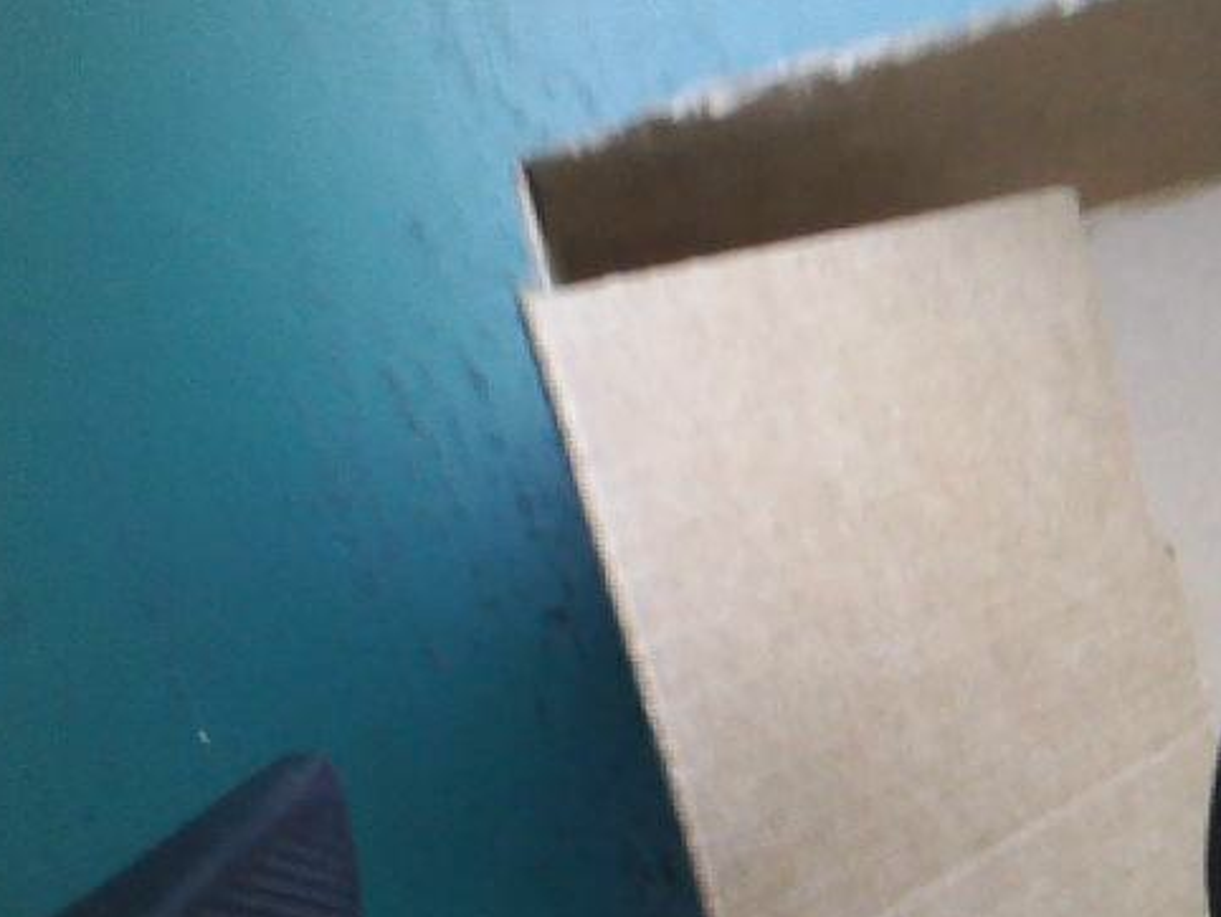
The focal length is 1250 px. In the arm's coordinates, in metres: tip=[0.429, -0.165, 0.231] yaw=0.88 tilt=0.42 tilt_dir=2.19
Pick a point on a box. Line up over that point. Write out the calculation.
Box: at (1062, 386)
Where the gripper would land: (745, 762)
Gap right in the image ≈ 0.051 m
Gap up in the image ≈ 0.050 m
Image right, in the arm's axes = (cos(yaw), sin(yaw)) = (cos(0.88), sin(0.88)) = (0.637, 0.771)
Image up, in the arm's axes = (-sin(yaw), cos(yaw)) = (-0.771, 0.637)
Move = gap right · image right + gap up · image up = 0.051 · (0.637, 0.771) + 0.050 · (-0.771, 0.637) = (-0.006, 0.071) m
Target = tip + move = (0.429, -0.165) + (-0.006, 0.071) = (0.423, -0.094) m
Distance to move = √((-0.006)² + 0.071²) = 0.071 m
Lined up before the move (within 0.02 m)? 0.071 ≥ 0.02, so no
